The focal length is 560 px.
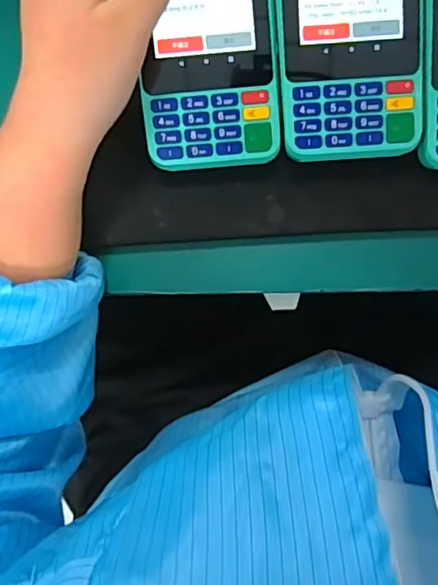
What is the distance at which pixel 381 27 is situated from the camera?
26.6 cm

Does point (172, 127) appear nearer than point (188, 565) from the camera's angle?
No

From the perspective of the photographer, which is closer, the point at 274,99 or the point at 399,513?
the point at 399,513

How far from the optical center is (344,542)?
203mm

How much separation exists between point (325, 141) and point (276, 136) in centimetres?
2.6

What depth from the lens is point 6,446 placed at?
0.293 meters

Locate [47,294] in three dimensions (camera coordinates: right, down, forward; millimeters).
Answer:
(-80, -1, 268)

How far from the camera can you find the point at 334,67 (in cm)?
27.3

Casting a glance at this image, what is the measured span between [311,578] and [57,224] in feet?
0.607

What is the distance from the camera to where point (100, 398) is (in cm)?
49.1

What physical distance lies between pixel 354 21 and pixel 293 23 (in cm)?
3.1

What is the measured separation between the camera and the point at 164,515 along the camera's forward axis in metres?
0.218

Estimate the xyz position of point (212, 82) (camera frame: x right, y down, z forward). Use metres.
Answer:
(-0.003, -0.111, 0.283)

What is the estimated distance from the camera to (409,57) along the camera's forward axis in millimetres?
269

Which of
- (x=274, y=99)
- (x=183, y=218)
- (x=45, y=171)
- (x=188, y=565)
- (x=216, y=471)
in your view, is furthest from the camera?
(x=183, y=218)

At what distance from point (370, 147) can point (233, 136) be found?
0.073m

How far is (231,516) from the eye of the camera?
213mm

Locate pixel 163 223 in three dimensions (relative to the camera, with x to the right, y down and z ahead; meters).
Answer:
(-0.031, -0.041, 0.320)

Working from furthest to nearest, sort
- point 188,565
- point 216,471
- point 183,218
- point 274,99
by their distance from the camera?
point 183,218
point 274,99
point 216,471
point 188,565

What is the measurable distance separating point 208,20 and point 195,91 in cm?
3.6

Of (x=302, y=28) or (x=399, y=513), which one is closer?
(x=399, y=513)

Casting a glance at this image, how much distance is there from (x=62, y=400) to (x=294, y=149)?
0.179 metres

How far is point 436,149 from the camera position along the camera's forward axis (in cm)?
28.5
